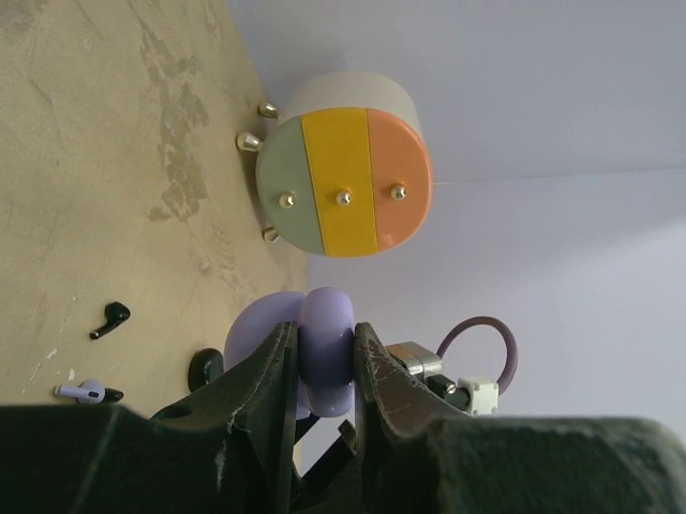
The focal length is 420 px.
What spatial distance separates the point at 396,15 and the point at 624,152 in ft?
2.073

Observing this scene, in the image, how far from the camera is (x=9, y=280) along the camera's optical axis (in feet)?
0.727

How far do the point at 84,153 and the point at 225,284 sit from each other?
245 mm

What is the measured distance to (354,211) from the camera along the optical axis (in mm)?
581

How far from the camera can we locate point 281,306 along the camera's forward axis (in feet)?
0.531

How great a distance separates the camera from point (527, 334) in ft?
2.930

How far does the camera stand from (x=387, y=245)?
2.036 ft

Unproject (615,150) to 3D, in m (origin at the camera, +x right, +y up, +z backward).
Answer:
(0.577, 0.238, -0.890)

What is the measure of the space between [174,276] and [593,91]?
2.455ft

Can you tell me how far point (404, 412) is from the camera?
7.4cm

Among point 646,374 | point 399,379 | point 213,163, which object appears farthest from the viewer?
point 646,374

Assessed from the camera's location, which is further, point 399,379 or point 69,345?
point 69,345

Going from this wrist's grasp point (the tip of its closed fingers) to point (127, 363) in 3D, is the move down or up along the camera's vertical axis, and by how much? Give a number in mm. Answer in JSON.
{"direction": "down", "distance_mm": 54}

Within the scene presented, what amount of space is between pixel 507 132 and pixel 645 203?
1.317 ft

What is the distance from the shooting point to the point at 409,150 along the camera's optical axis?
526 millimetres

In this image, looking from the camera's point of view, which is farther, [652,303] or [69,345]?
[652,303]

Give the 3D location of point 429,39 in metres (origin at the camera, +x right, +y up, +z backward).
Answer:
(0.121, 0.331, -0.618)

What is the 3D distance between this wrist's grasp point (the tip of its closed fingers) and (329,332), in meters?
0.010

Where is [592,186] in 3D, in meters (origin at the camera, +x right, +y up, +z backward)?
(0.575, 0.174, -0.974)

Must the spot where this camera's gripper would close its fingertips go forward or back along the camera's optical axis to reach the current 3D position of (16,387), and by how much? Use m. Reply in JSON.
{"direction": "forward", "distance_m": 0.076}

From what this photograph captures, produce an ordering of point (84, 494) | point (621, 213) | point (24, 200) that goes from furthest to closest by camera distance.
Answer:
point (621, 213), point (24, 200), point (84, 494)

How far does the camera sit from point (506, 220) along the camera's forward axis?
97.1 centimetres

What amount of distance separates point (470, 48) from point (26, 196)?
0.617 meters

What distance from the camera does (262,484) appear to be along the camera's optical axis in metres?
0.083

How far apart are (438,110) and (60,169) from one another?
2.155 ft

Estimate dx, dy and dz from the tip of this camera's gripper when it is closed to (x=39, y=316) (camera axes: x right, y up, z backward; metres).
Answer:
(-0.172, -0.008, -0.092)
